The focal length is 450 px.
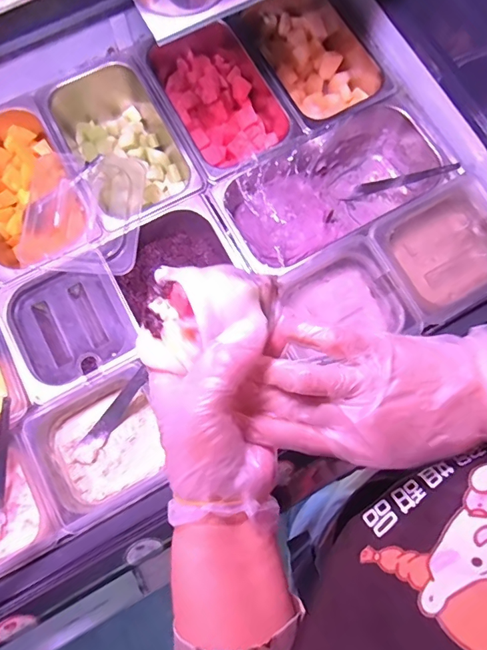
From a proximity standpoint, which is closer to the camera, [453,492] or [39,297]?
[453,492]

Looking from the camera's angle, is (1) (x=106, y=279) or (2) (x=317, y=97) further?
(2) (x=317, y=97)

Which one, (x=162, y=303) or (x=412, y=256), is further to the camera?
(x=412, y=256)

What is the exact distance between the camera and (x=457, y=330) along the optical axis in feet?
2.047

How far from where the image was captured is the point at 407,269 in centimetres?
61.8

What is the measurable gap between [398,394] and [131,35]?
0.686m

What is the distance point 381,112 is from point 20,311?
0.592 metres

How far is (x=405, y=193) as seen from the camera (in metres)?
0.739

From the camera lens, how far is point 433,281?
624mm

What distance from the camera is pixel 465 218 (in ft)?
2.155

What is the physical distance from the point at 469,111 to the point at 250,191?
31.3 centimetres

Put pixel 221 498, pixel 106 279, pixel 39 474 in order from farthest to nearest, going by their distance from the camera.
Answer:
pixel 106 279
pixel 39 474
pixel 221 498

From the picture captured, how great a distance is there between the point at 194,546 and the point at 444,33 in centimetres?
82.3

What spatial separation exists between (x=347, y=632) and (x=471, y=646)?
65 millimetres

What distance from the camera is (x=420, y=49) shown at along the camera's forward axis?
2.052ft

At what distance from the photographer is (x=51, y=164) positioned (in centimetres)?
71.4

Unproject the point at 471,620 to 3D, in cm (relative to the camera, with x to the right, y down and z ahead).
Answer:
(11.1, 14.4, 22.1)

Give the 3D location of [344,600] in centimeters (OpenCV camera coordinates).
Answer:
(5.9, 16.2, 26.7)

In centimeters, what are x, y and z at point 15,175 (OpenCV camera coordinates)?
(-34.3, -22.6, 68.5)

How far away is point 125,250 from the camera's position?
2.063 feet

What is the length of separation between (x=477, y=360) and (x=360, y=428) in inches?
3.29

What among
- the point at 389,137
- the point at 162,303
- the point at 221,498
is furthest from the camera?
the point at 389,137

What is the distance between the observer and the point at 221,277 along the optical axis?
30.1cm
